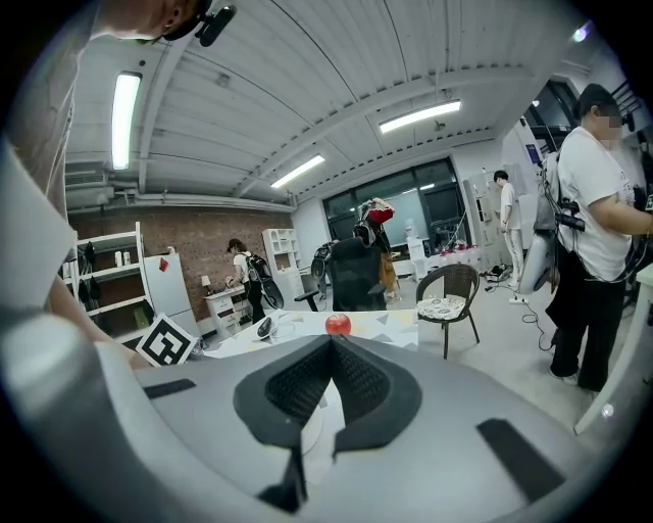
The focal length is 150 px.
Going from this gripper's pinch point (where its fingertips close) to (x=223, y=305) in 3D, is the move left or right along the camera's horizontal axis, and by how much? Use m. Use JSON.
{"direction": "left", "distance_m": 1.831}

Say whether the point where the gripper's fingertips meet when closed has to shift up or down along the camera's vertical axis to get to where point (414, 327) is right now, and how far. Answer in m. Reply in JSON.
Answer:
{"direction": "down", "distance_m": 0.144}

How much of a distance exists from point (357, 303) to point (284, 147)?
2.62 meters

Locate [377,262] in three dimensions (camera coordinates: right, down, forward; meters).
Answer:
(0.381, 0.023, 1.247)

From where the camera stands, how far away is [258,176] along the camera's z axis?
255.9 centimetres

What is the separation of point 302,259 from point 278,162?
2.92 m

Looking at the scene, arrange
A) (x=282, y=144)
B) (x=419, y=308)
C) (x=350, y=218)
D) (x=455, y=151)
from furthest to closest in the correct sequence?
(x=350, y=218)
(x=455, y=151)
(x=282, y=144)
(x=419, y=308)

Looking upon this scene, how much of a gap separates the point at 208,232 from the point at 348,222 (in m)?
3.44

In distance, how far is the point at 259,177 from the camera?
8.439ft

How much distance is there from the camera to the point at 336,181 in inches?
151.07

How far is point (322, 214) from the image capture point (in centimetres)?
436.5

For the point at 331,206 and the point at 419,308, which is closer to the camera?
the point at 419,308

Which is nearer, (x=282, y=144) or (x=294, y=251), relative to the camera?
(x=282, y=144)

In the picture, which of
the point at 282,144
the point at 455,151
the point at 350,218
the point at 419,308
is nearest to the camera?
the point at 419,308

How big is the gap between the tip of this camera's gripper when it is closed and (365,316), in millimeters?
495

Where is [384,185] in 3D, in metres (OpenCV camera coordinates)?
(1.377, -1.913, 3.669)

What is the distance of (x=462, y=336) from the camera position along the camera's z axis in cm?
108.5

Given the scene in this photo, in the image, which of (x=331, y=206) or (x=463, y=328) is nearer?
(x=463, y=328)

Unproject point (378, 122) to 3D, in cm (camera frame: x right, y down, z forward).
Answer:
(77.2, -225.6, 198.8)

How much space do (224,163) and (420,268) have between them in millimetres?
4215

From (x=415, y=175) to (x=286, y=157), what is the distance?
3.04 m

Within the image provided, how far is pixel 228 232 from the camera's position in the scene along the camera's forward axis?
3.02 metres

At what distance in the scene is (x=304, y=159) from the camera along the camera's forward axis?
2742 mm

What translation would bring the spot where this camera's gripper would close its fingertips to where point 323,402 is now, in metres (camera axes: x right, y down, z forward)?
(-0.007, 0.223, 0.126)

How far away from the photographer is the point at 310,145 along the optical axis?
93.07 inches

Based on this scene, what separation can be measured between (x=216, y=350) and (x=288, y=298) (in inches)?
128.28

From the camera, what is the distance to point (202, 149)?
1.61m
